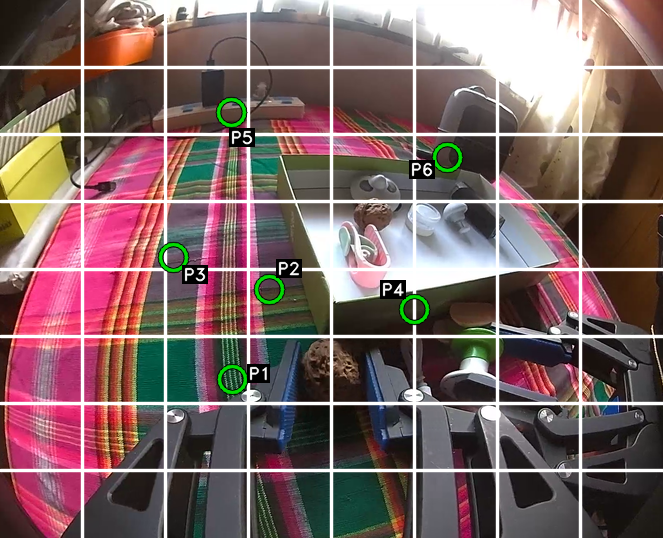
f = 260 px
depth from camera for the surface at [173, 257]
15.1 centimeters.
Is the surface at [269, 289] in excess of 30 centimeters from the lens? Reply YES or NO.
NO.
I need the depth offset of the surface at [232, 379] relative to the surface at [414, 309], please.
-2.2 centimeters.
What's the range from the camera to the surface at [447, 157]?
30.3 centimeters.
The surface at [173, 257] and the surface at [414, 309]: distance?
15.7 centimeters.
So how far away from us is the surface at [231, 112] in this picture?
32.8 centimeters.
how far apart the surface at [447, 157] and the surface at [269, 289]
29.9 centimeters.
